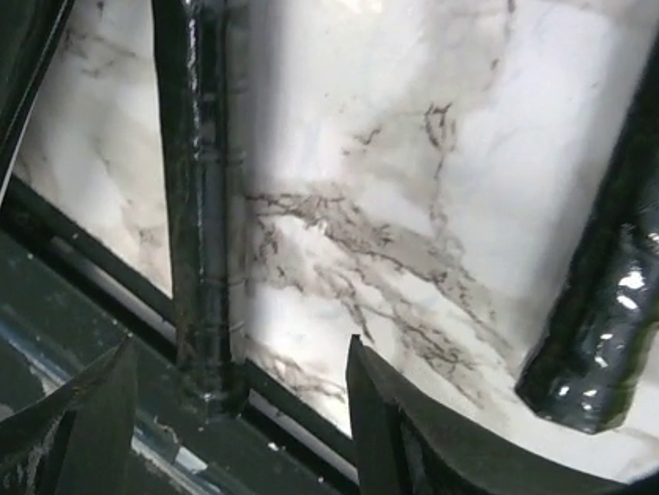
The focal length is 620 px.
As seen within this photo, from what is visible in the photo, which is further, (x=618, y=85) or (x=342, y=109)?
(x=342, y=109)

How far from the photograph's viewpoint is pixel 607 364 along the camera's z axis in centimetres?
16.5

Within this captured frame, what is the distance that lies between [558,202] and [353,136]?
59 mm

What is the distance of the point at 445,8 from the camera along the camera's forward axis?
160mm

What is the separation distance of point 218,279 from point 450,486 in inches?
5.70

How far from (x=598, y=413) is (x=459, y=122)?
87 mm

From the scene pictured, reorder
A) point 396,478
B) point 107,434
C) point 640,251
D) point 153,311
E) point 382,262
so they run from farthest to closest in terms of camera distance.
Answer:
point 153,311
point 382,262
point 640,251
point 107,434
point 396,478

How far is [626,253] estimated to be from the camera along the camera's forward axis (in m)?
0.151

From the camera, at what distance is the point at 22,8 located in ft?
0.516

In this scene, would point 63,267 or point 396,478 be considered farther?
point 63,267

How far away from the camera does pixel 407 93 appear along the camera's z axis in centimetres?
17.3

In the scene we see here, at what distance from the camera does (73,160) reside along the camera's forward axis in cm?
22.5

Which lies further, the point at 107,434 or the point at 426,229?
the point at 426,229

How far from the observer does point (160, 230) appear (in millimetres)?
229

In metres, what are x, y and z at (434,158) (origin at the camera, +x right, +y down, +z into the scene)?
(0.029, -0.025, 0.180)

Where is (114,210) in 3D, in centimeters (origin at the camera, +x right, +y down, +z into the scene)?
(-8.3, -1.4, 23.1)

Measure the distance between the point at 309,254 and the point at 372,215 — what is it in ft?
0.094

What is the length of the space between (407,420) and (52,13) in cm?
13.8

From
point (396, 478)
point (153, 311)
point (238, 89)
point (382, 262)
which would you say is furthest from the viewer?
point (153, 311)

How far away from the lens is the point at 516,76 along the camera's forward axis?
0.163m

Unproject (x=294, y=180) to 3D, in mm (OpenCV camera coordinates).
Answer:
(-12, -21, 199)

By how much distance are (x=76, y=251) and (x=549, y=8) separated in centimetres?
19.7

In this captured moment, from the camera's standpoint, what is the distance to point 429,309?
20.7 centimetres
